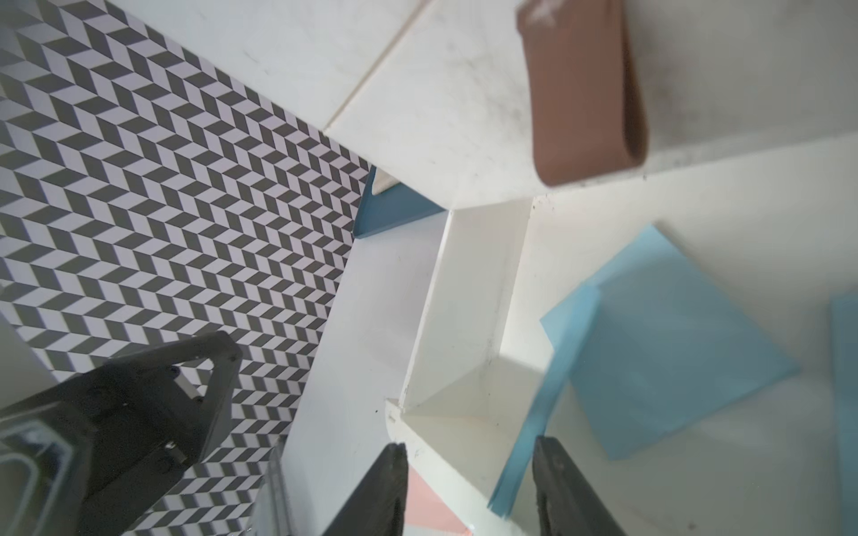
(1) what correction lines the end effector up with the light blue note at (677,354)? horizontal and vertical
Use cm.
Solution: 9.6 cm right, 0.3 cm up
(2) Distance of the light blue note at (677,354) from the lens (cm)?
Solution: roughly 13.0 cm
